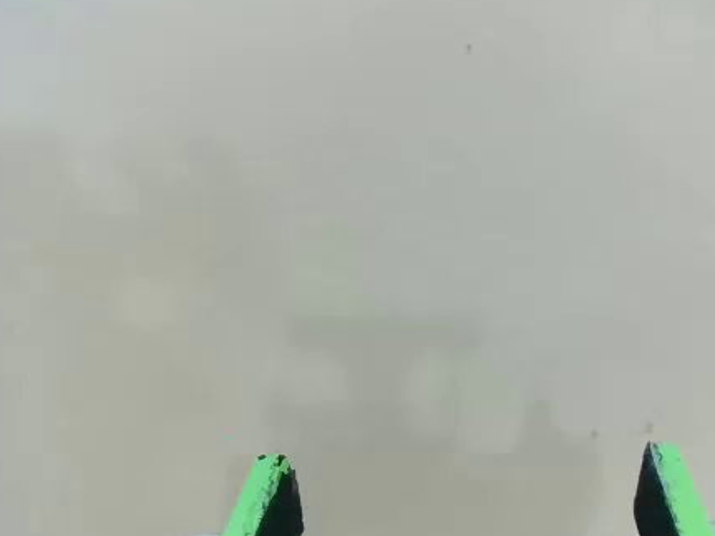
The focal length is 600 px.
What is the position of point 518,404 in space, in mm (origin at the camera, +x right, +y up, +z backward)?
(63, -53, -227)

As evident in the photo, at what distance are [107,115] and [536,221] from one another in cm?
19.4

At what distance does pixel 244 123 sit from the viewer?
0.249m

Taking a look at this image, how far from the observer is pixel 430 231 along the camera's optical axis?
240 mm

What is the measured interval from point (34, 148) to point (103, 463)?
0.471ft

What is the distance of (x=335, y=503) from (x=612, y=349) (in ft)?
0.419

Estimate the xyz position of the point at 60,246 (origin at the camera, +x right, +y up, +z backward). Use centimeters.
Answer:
(-12.7, 1.1, -23.6)

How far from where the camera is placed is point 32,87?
0.256 meters

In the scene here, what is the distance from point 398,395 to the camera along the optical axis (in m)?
0.226

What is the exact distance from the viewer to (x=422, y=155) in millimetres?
247

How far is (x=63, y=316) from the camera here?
0.230m

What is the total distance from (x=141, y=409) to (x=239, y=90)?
13.9 centimetres

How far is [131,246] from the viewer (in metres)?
0.236

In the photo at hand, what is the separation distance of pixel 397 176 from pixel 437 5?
3.57 inches

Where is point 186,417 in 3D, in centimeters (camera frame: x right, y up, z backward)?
(-6.7, -5.6, -22.1)

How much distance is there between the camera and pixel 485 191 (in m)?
0.244

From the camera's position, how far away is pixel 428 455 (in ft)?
0.725
